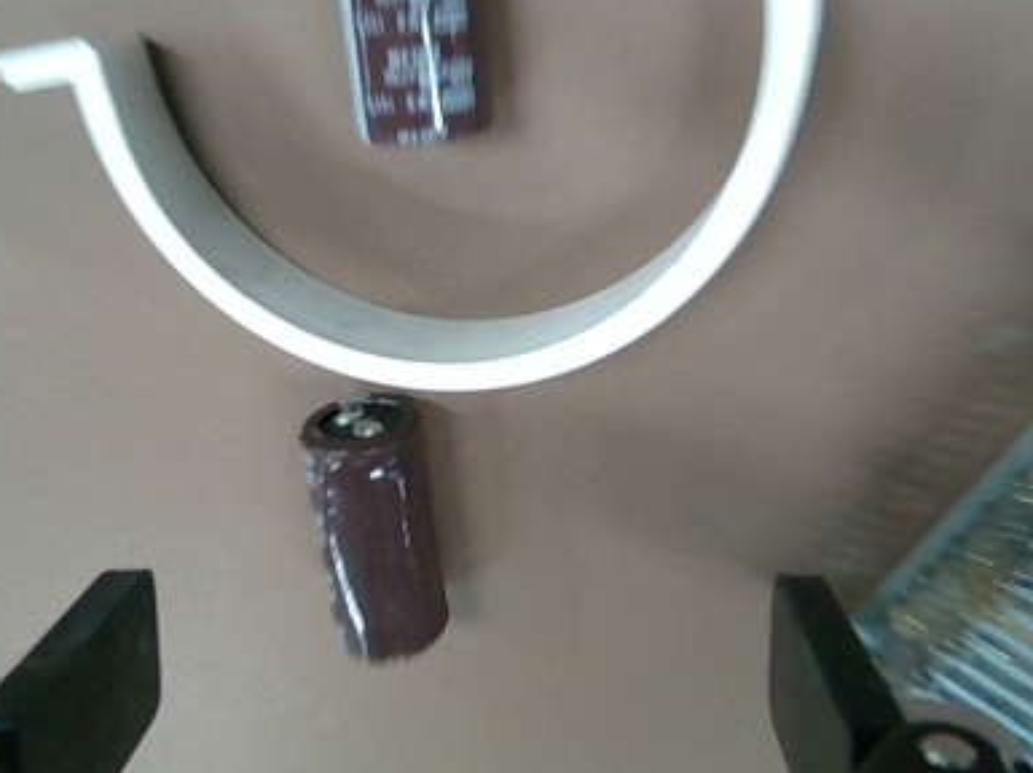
Need the dark brown cylindrical electrolytic capacitor seen at (368, 479)'s length. Give it in centimeters. Return JSON.
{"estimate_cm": 6.6}
Tell me the distance from the viewpoint to the dark brown cylindrical electrolytic capacitor seen at (368, 479). Give it in centimeters. Return JSON.
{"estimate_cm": 25.1}
How wide is the dark brown cylindrical electrolytic capacitor seen at (368, 479), so I know how far to open the claw? Give it in centimeters. Return JSON.
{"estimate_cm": 2.8}
How far does the white curved bracket lie from the point of view of this shot? Give it in centimeters. Return JSON.
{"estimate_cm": 24.2}
